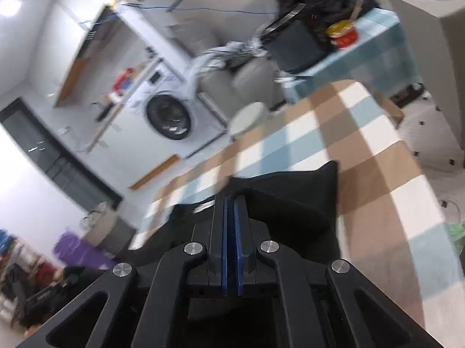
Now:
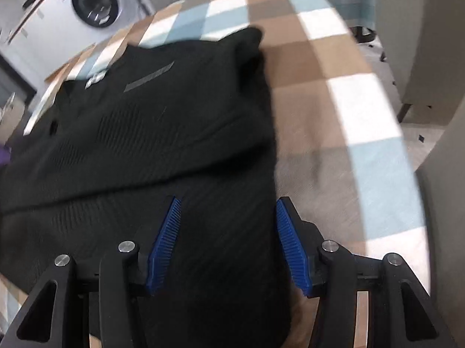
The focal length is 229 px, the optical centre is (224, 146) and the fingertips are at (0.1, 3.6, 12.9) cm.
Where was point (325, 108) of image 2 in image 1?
[390, 216]
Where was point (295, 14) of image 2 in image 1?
[358, 130]
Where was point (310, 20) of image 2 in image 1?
[370, 133]
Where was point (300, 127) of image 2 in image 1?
[376, 235]
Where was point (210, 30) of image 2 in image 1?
[296, 157]
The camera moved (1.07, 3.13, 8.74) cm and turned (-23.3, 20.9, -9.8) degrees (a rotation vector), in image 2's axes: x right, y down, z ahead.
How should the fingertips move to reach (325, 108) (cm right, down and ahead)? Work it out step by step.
In image 1: (390, 216)
Lens distortion: too large to triangulate
Depth ≈ 14.5 cm
Right of the camera ≈ 6.9 cm
Down from the camera ≈ -2.6 cm
From the fingertips = (right, down, depth) - fingertips = (6.9, -2.6, 14.5) - (0.1, 3.6, 12.9) = (6.8, -6.2, 1.6) cm
Would the fingertips close on that exact spot? no
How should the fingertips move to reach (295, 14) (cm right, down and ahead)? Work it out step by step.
In image 1: (358, 130)
Lens distortion: too large to triangulate
Depth ≈ 22.7 cm
Right of the camera ≈ 8.3 cm
Down from the camera ≈ -15.5 cm
From the fingertips = (right, down, depth) - fingertips = (8.3, -15.5, 22.7) - (0.1, 3.6, 12.9) = (8.2, -19.1, 9.8) cm
Would the fingertips close on that exact spot? no
